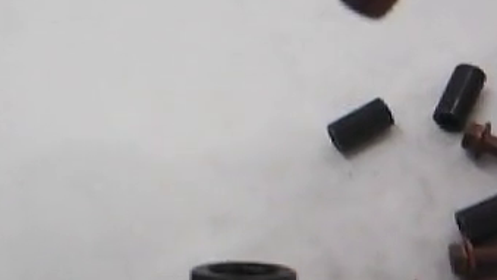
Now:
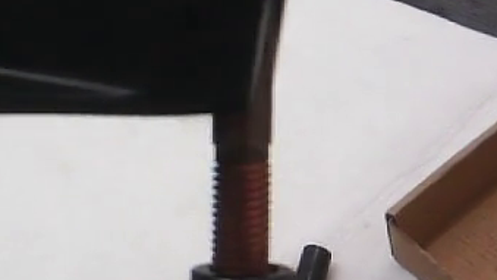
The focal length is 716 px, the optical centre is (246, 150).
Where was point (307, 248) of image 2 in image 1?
[459, 68]
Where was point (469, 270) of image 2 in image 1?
out of view
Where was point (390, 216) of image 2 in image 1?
out of view
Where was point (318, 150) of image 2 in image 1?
out of view
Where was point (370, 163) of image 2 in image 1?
out of view
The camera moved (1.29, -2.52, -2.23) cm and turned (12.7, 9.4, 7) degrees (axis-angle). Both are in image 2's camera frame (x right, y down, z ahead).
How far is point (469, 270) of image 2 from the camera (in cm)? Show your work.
Same point in image 1: out of view, so can't triangulate
Depth ≈ 40.2 cm
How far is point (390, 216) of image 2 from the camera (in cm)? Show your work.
Same point in image 1: out of view, so can't triangulate
Depth ≈ 39.3 cm
